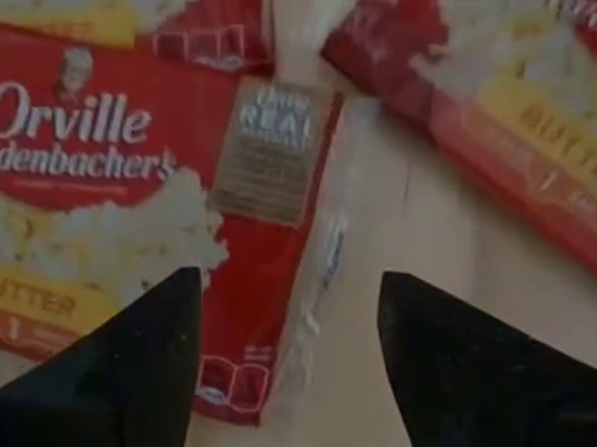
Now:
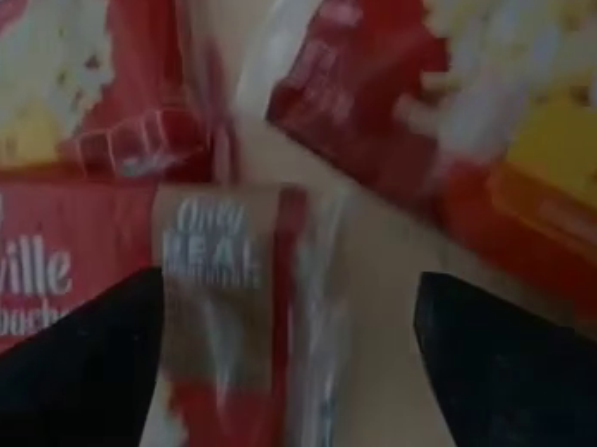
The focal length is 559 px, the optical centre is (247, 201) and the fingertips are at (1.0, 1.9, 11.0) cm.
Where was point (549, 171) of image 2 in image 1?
[495, 110]
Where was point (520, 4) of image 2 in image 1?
[493, 17]
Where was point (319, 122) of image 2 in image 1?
[360, 59]
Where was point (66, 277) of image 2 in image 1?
[141, 131]
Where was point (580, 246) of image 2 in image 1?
[503, 154]
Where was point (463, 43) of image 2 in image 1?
[457, 32]
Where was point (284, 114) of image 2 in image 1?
[334, 49]
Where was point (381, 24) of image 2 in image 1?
[408, 10]
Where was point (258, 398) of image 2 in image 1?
[290, 230]
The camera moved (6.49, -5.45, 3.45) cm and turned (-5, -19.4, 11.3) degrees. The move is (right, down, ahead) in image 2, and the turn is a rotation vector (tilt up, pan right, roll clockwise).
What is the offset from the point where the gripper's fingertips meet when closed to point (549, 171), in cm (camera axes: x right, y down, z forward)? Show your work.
Match in image 1: (495, 110)
Lens distortion: small
With the camera's turn undone = (495, 110) rotated by (5, 19.4, -11.3) degrees = (746, -53)
Shift in y = -53 − 171 = -224 px
Pixels from centre = -53 − 201 = -254 px
Depth = (focal length × move down − pixels from centre × move ahead) / shift = (559 × (-5.45) − (-254) × 3.45) / (-224) = (-3046.55 − (-876.3)) / (-224) = -2170.25 / (-224) = 9.7 cm
Right of the camera = (x − centre x) × depth / focal length = (549 − 247) × 9.7 / 559 = 5.2 cm
Down from the camera = (y − centre y) × depth / focal length = (171 − 201) × 9.7 / 559 = -0.5 cm
From the fingertips = (right, down, depth) − fingertips = (5.2, -0.5, 9.7) − (1.0, 1.9, 11.0) = (4.2, -2.4, -1.3) cm
Between the fingers? no
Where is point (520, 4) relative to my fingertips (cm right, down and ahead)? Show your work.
Match in image 1: (493, 17)
Lens distortion: small
With the camera's turn undone = (493, 17) rotated by (5, 19.4, -11.3) degrees = (724, -173)
Shift in x = 724 − 520 = 204 px
Pixels from centre = 724 − 247 = 477 px
Depth = (focal length × move right − pixels from centre × move ahead) / shift = (559 × 6.49 − 477 × 3.45) / 204 = (3627.91 − 1645.65) / 204 = 1982.26 / 204 = 9.7 cm
Right of the camera = (x − centre x) × depth / focal length = (520 − 247) × 9.7 / 559 = 4.7 cm
Down from the camera = (y − centre y) × depth / focal length = (4 − 201) × 9.7 / 559 = -3.4 cm
From the fingertips = (right, down, depth) − fingertips = (4.7, -3.4, 9.7) − (1.0, 1.9, 11.0) = (3.7, -5.3, -1.3) cm
Between the fingers? no
